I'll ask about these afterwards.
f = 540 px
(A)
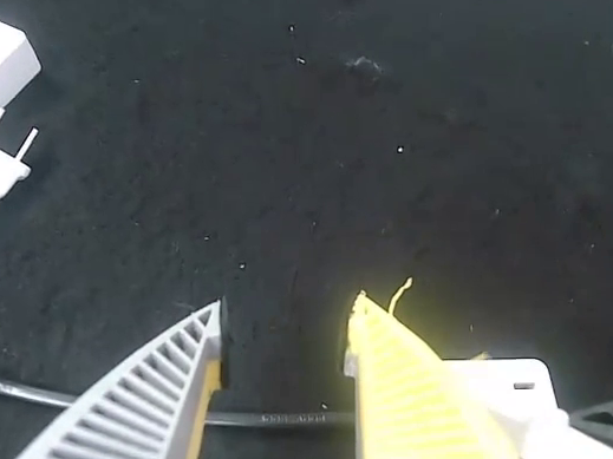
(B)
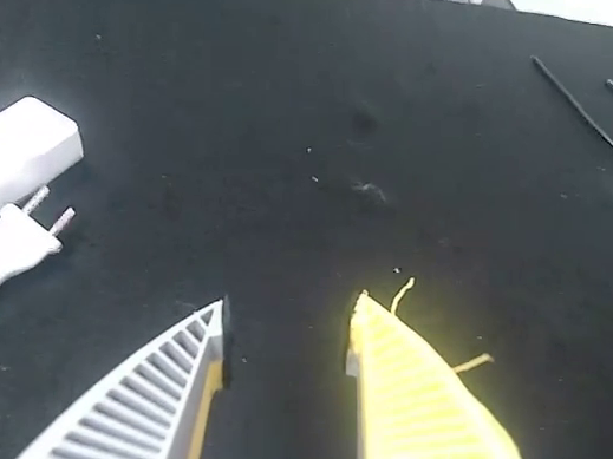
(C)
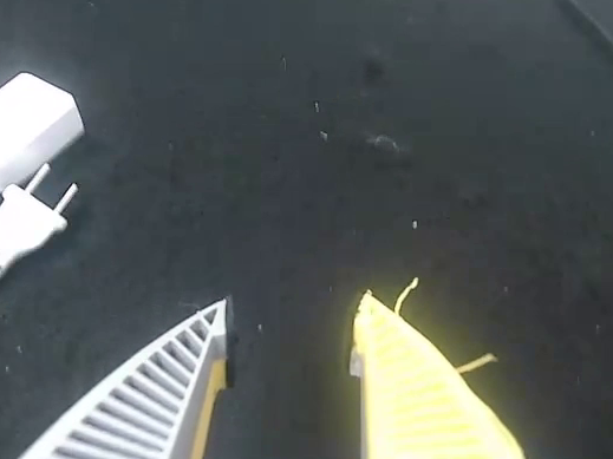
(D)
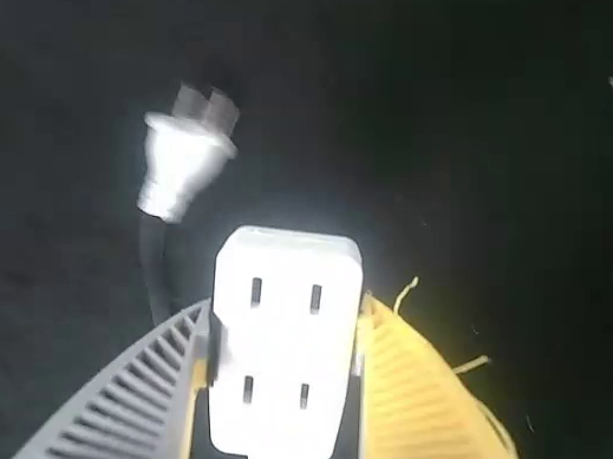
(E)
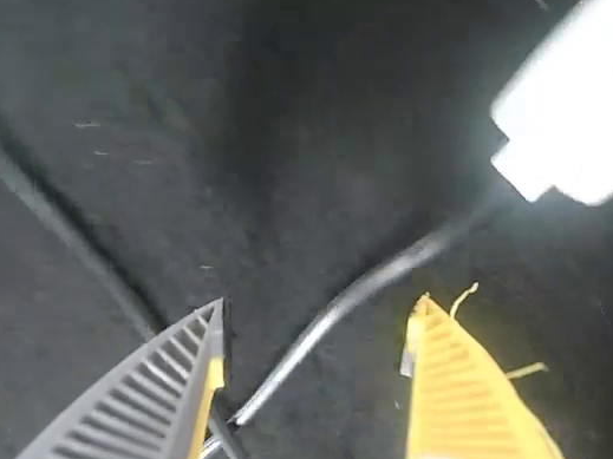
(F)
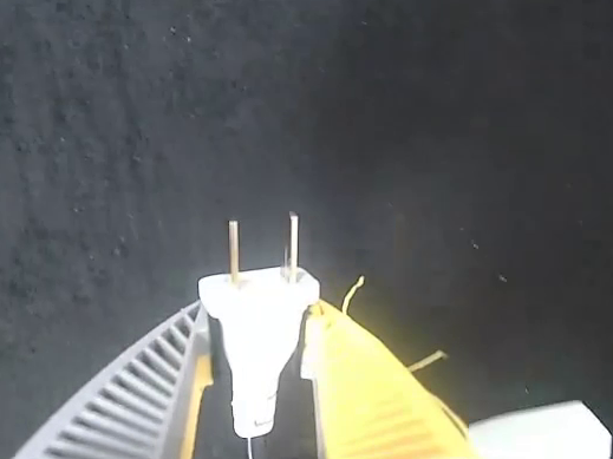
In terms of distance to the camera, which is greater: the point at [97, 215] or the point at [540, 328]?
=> The point at [540, 328].
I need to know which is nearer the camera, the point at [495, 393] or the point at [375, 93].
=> The point at [375, 93].
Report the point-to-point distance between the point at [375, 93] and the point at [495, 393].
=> About 118 mm.
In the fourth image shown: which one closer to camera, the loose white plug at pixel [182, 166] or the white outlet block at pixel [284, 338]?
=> The white outlet block.
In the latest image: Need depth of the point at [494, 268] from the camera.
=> About 177 mm.
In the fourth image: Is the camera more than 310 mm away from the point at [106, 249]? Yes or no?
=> No.
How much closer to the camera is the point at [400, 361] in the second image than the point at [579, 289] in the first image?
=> 86 mm.
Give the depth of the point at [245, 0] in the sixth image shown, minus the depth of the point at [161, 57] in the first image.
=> -102 mm.
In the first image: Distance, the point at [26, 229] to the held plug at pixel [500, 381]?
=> About 166 mm.
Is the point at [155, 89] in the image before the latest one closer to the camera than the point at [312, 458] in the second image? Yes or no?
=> Yes.
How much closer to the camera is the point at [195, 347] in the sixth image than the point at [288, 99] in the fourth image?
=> 83 mm.
